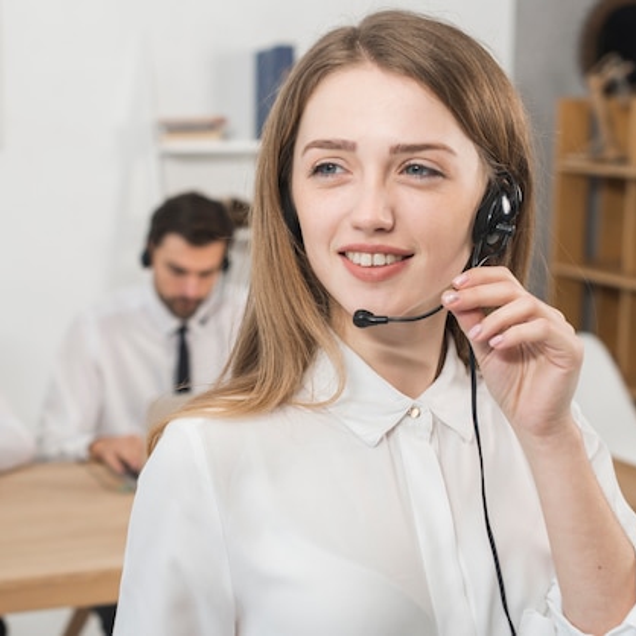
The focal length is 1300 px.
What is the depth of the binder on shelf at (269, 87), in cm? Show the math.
Endpoints: (260, 50), (259, 138)
True size ≈ 26.3 cm
Size in the image = √((260 - 259)² + (138 - 50)²) = 88 px
Depth = focal length · true size / size in the image = 1300 · 26.3 / 88 = 388.5 cm
